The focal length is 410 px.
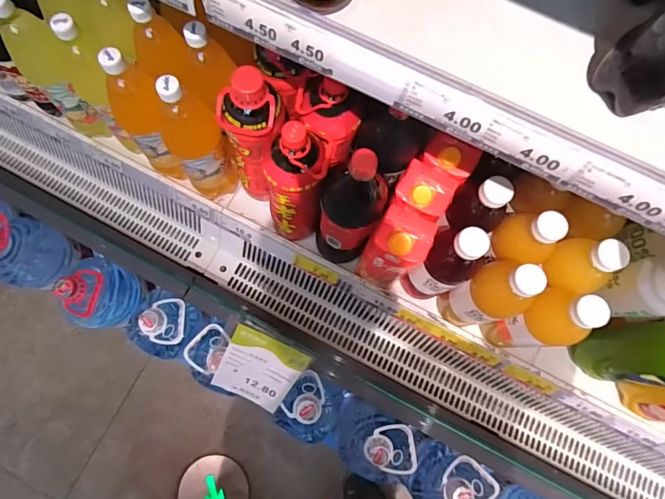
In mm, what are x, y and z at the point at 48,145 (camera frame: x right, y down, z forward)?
(-572, -208, 782)

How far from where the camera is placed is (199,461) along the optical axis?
3.277 feet

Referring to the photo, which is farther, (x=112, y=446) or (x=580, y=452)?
(x=112, y=446)

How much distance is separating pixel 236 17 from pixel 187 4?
0.063m

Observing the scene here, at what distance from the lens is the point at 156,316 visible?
2.564 feet

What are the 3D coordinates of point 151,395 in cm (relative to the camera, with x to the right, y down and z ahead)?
(-47.4, 38.0, 103.3)

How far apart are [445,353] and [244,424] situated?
55.3 centimetres

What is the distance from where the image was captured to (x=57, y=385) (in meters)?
1.022

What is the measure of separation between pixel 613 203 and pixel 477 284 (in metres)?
0.230

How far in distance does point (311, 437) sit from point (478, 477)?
33.7cm

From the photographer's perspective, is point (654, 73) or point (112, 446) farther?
point (112, 446)

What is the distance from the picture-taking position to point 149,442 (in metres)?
1.025

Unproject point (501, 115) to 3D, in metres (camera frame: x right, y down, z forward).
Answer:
(0.152, -0.122, 0.379)

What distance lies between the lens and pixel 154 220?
2.712 ft

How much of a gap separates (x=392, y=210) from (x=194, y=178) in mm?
334

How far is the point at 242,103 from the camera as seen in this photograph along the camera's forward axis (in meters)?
0.501

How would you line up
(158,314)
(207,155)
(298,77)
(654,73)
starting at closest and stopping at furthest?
(654,73) → (298,77) → (207,155) → (158,314)

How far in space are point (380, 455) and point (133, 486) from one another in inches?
26.79

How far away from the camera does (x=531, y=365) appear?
713mm

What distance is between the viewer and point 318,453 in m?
1.019

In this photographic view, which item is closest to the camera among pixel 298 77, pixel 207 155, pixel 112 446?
pixel 298 77

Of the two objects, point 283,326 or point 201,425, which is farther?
point 201,425

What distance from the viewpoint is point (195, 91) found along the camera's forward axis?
55.2 cm
